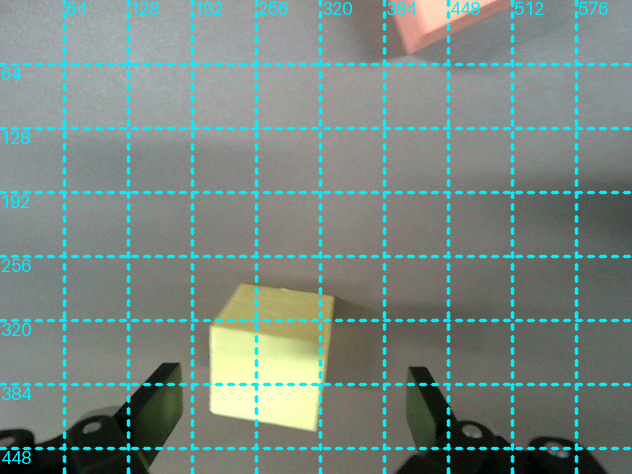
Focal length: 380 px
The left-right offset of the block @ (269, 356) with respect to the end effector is 1.6 centimetres to the left.
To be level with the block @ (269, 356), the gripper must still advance 4.4 centimetres.
